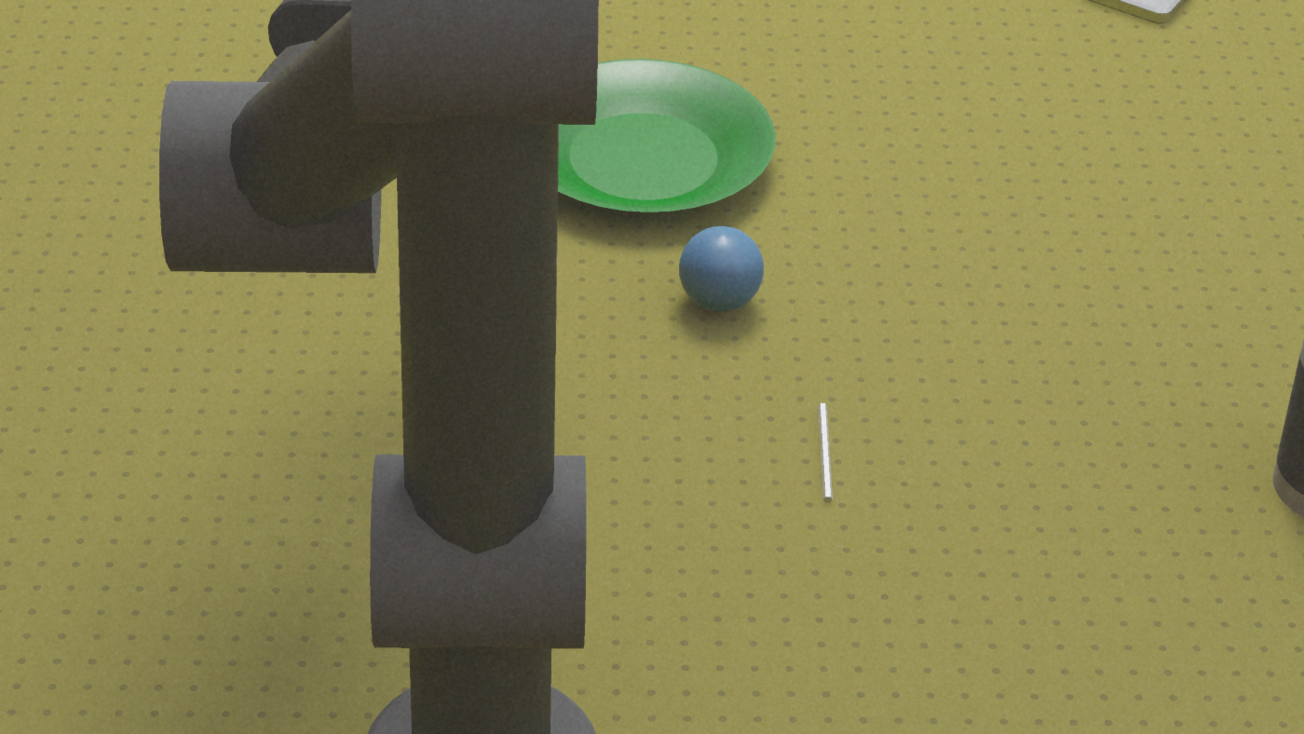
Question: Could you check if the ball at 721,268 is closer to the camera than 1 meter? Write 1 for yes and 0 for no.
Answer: 0

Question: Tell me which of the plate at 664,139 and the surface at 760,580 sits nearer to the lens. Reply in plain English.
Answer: That's the surface at 760,580.

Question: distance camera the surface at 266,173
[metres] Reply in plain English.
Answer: It's roughly 1.35 meters from the lens.

